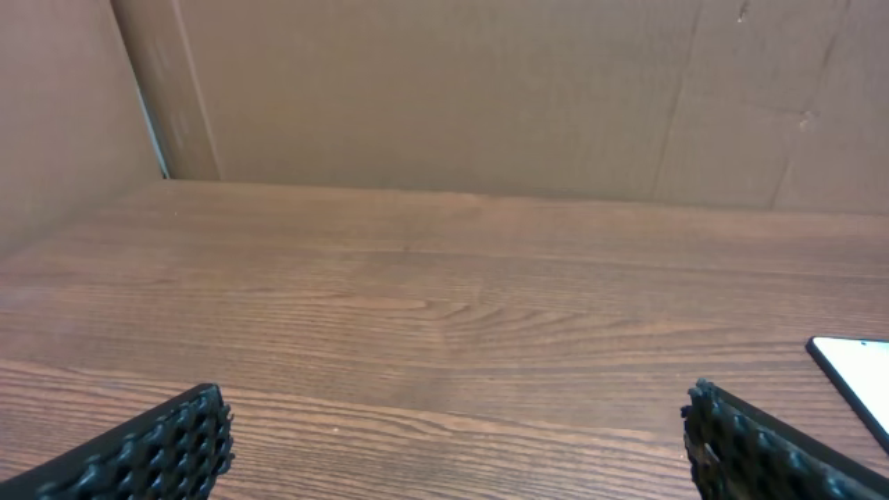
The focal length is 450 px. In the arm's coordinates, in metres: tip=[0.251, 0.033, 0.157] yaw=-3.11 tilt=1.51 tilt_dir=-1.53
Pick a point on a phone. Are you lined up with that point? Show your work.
Phone: at (860, 375)
Where the gripper would land if it went straight down: below the image
Gap right in the image ≈ 0.291 m
Gap up in the image ≈ 0.166 m
Image right, in the arm's axes = (cos(yaw), sin(yaw)) = (cos(-3.11), sin(-3.11)) = (-1.000, -0.032)
Image up, in the arm's axes = (-sin(yaw), cos(yaw)) = (0.032, -1.000)
Move = gap right × image right + gap up × image up = 0.291 × (-1.000, -0.032) + 0.166 × (0.032, -1.000) = (-0.286, -0.175) m
Target = tip + move = (0.251, 0.033) + (-0.286, -0.175) = (-0.035, -0.142) m
Distance to move = √((-0.286)² + (-0.175)²) = 0.335 m
Lined up (within 0.02 m)? 0.335 ≥ 0.02, so no
